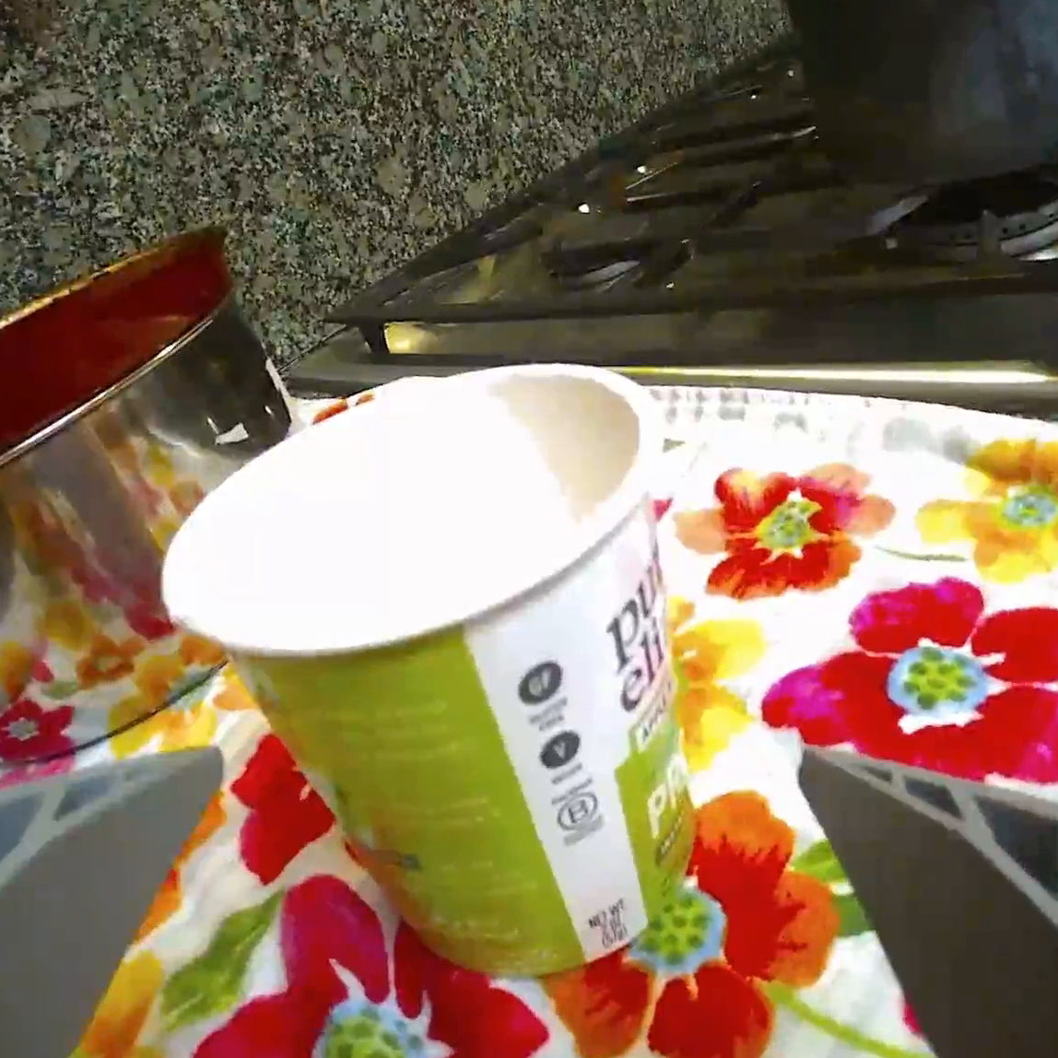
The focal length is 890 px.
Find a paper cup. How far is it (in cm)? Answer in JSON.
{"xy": [381, 646], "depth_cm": 11.5}
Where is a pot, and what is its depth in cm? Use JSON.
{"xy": [970, 49], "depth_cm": 31.6}
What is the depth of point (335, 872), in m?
0.207
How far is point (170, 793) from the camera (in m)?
0.101
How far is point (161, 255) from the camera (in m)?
0.263
